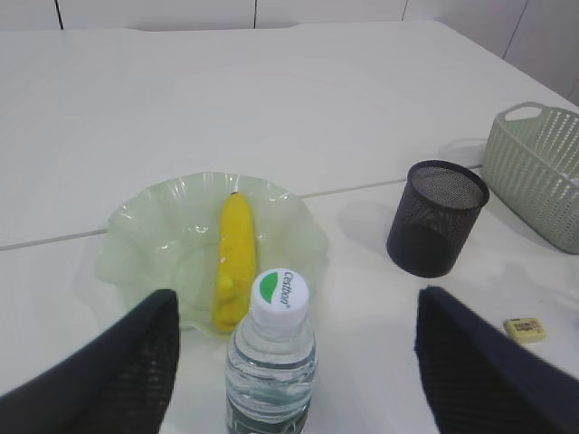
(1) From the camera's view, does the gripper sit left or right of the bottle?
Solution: Right.
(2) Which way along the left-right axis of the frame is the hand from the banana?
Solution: Right.
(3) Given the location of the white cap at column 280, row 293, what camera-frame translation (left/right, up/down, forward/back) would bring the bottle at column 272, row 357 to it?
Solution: Right by 5 mm, up by 40 mm and back by 17 mm.
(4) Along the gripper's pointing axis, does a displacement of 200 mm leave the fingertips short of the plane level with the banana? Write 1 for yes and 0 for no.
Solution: 1
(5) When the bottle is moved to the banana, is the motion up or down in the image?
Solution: Up.
